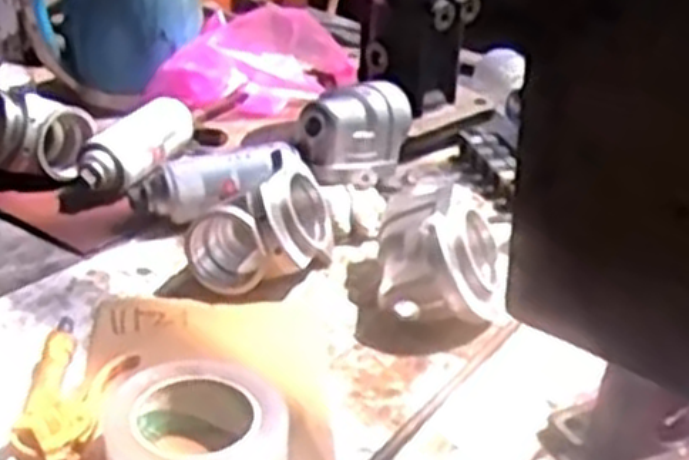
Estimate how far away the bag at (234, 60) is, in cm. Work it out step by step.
Endpoints: (174, 54), (356, 80)
True size ≈ 21.8 cm
Size in the image = √((356 − 174)² + (80 − 54)²) = 184 px
Focal length ≈ 1060 px
Distance from the camera = focal length × true size / size in the image = 1060 × 21.8 / 184 = 125.6 cm
